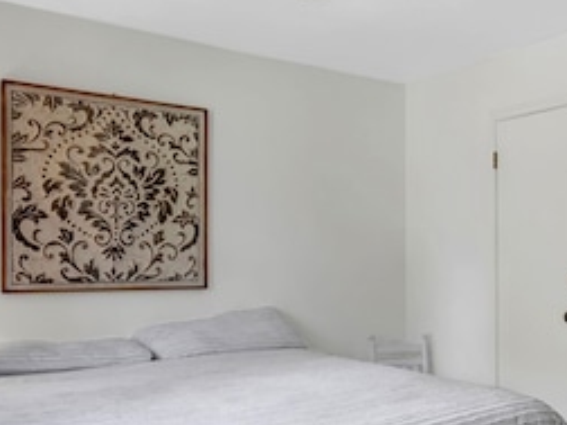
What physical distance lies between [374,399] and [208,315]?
1.73 metres

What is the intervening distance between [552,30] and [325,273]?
1941mm

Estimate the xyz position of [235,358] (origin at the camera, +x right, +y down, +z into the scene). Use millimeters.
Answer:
(-216, 712, 3279)

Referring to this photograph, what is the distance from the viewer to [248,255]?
396cm

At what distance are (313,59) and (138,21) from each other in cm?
103

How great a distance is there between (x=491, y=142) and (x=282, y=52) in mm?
1335

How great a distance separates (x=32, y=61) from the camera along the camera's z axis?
350 centimetres

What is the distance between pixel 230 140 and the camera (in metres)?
3.96

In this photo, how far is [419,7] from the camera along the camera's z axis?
319cm

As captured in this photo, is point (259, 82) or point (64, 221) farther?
point (259, 82)

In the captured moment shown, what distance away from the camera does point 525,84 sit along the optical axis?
3.64 metres

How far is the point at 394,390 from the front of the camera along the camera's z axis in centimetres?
235

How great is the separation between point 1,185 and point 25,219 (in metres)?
0.18

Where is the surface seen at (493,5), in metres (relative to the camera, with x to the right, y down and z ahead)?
(1.00, -0.98, 3.11)

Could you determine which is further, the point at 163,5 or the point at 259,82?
the point at 259,82

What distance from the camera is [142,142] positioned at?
3663 mm

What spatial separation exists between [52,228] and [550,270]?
8.28 ft

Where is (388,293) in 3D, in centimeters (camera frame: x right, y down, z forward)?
(72, 55, 442)

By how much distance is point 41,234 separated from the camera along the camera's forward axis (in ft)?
11.2

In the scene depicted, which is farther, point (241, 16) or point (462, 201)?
point (462, 201)

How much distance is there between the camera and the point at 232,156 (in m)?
3.96
